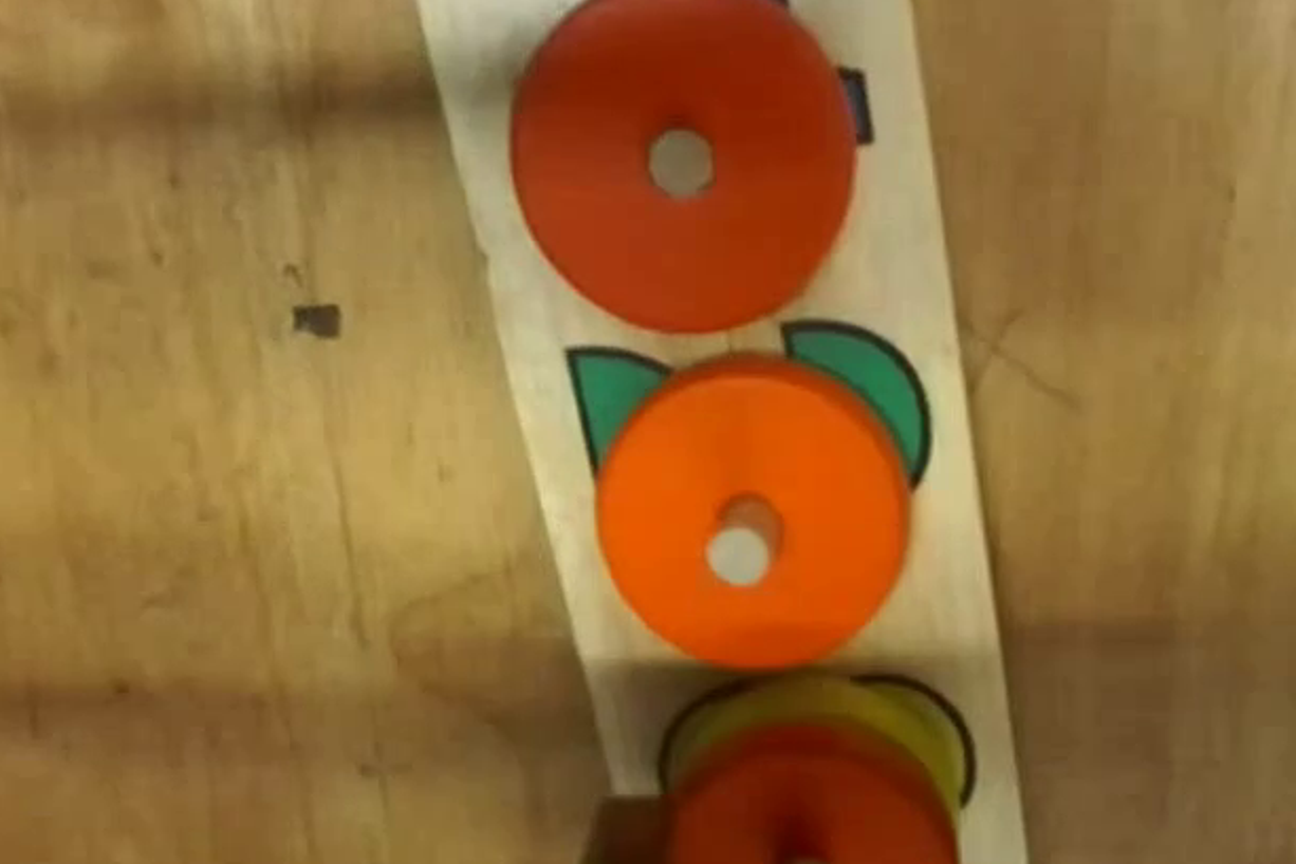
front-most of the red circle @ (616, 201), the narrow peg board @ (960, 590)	the red circle
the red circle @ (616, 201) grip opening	4 cm
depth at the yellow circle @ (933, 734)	19 cm
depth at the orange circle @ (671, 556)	18 cm
